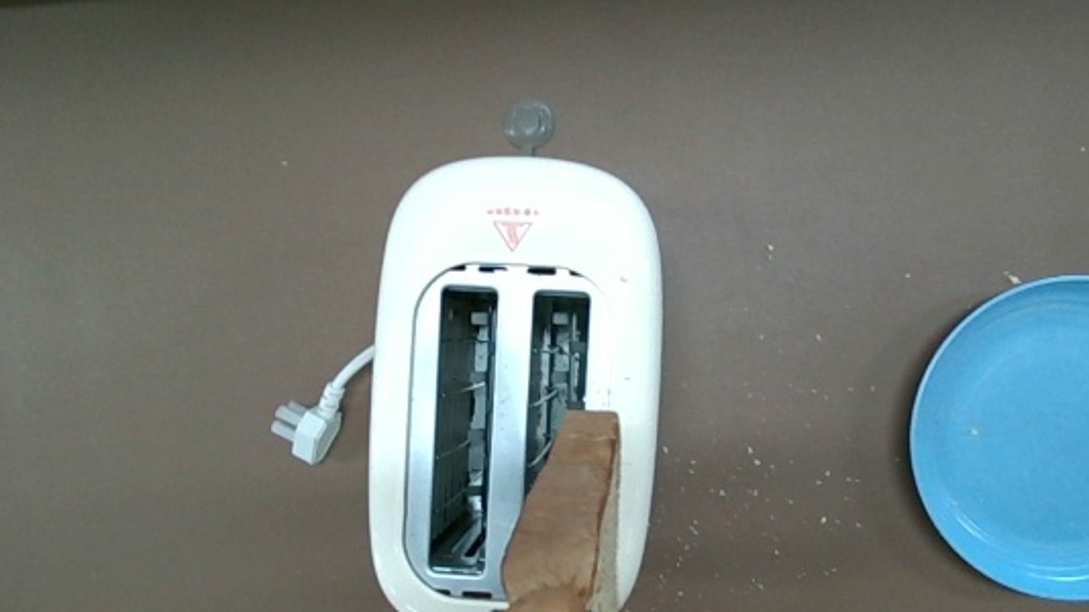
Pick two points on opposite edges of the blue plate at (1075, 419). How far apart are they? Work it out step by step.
Physical size ≈ 19.8 cm
Edges: (1072, 276), (1072, 598)
Apparent size = 598 - 276 = 322 px
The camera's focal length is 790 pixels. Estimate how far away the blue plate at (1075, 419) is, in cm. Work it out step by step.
Depth = focal length × physical size / apparent size = 790 × 19.8 / 322 = 48.6 cm
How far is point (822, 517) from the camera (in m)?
0.507
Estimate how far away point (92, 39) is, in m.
0.520
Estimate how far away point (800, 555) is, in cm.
50.9
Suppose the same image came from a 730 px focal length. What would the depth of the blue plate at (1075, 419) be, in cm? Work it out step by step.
Depth = focal length × physical size / apparent size = 730 × 19.8 / 322 = 44.9 cm
